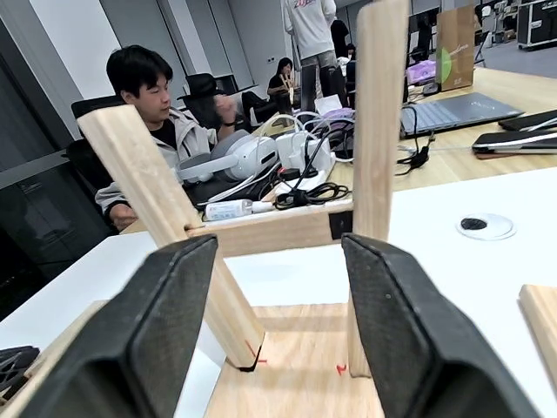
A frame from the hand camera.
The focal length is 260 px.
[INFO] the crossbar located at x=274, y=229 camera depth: 6.9 in
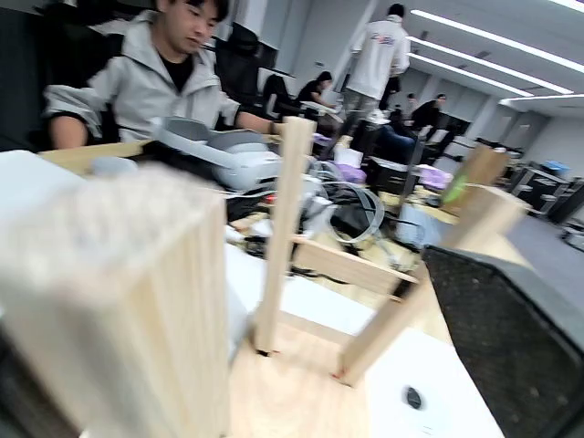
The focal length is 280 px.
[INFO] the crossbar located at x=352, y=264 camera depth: 9.2 in
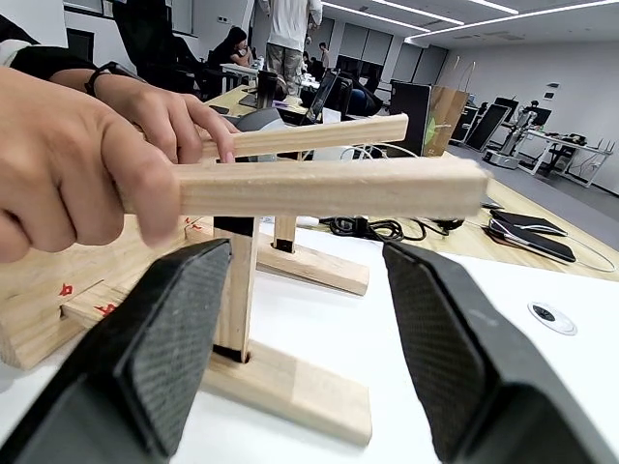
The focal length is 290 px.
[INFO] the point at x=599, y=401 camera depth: 11.4 in
